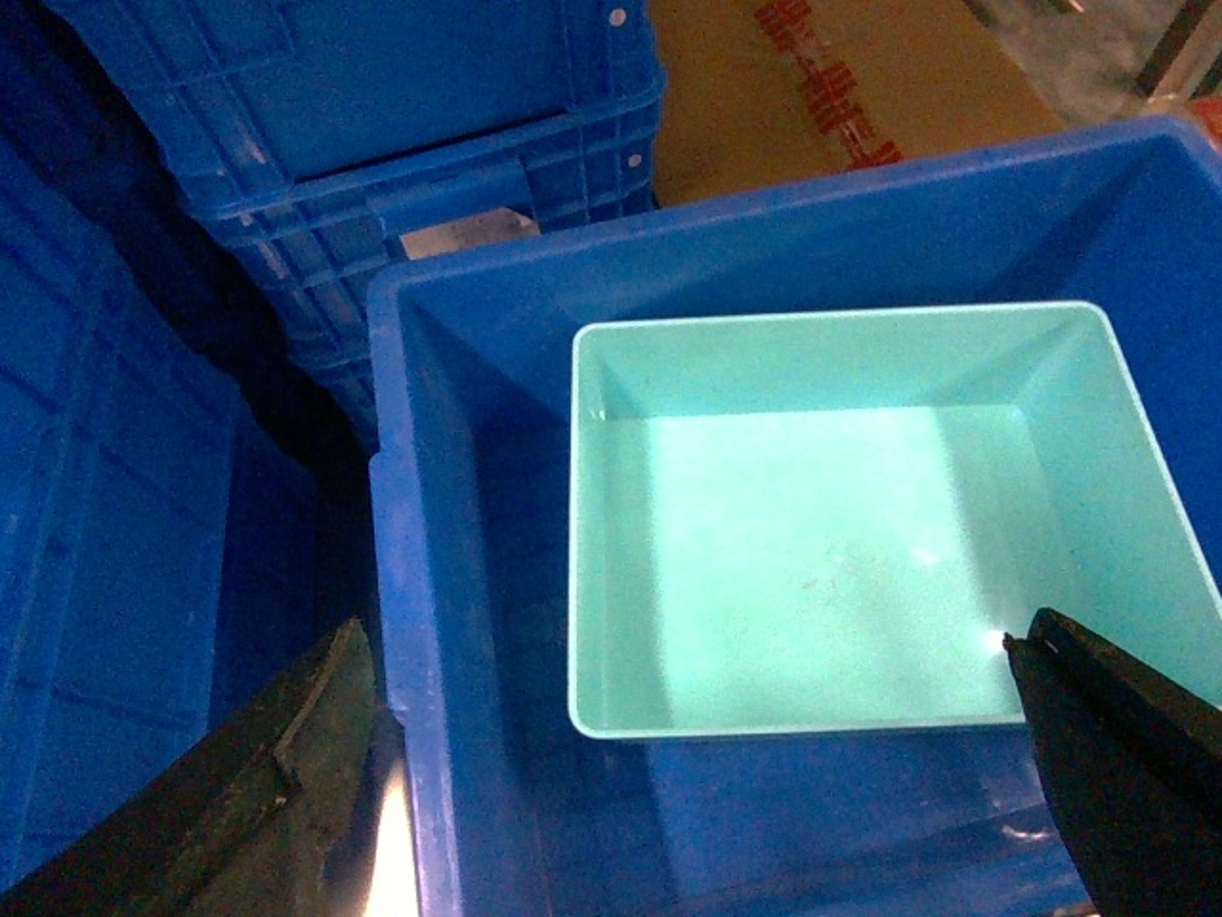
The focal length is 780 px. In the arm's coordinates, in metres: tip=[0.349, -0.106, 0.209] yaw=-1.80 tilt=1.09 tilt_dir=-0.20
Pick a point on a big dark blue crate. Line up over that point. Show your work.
Big dark blue crate: pixel (430, 575)
Spot straight below the gripper: (693, 885)
Offset right in the image ≈ -0.105 m
Offset up in the image ≈ 0.109 m
Image right, in the arm's axes = (cos(yaw), sin(yaw)) = (cos(-1.80), sin(-1.80)) = (-0.227, -0.974)
Image up, in the arm's axes = (-sin(yaw), cos(yaw)) = (0.974, -0.227)
Move = offset right × image right + offset up × image up = -0.105 × (-0.227, -0.974) + 0.109 × (0.974, -0.227) = (0.130, 0.078) m
Goal = tip + move = (0.349, -0.106) + (0.130, 0.078) = (0.479, -0.028) m
Distance to move = √(0.130² + 0.078²) = 0.152 m
Lined up already (within 0.02 m)? 0.152 ≥ 0.02, so no
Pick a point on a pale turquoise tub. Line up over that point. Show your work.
Pale turquoise tub: pixel (860, 518)
Spot straight below the gripper: (693, 885)
Offset right in the image ≈ 0.122 m
Offset up in the image ≈ 0.211 m
Image right, in the arm's axes = (cos(yaw), sin(yaw)) = (cos(-1.80), sin(-1.80)) = (-0.227, -0.974)
Image up, in the arm's axes = (-sin(yaw), cos(yaw)) = (0.974, -0.227)
Move = offset right × image right + offset up × image up = 0.122 × (-0.227, -0.974) + 0.211 × (0.974, -0.227) = (0.178, -0.167) m
Goal = tip + move = (0.349, -0.106) + (0.178, -0.167) = (0.527, -0.273) m
Distance to move = √(0.178² + (-0.167)²) = 0.244 m
Lined up already (within 0.02 m)? 0.244 ≥ 0.02, so no
